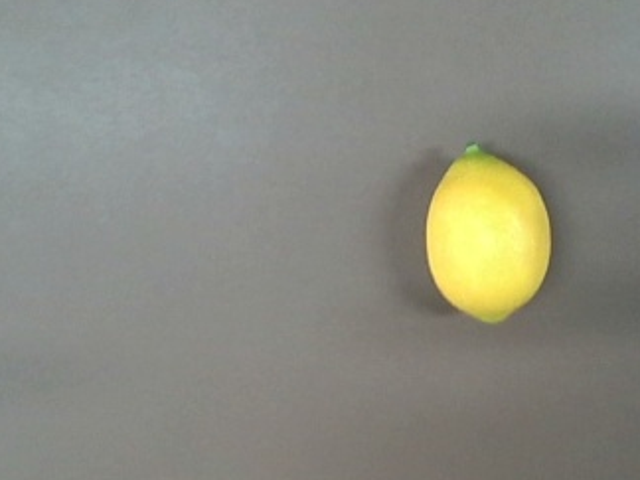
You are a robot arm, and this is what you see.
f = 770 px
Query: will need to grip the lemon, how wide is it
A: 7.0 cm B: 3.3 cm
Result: A
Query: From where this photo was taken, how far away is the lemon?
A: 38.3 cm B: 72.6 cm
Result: A
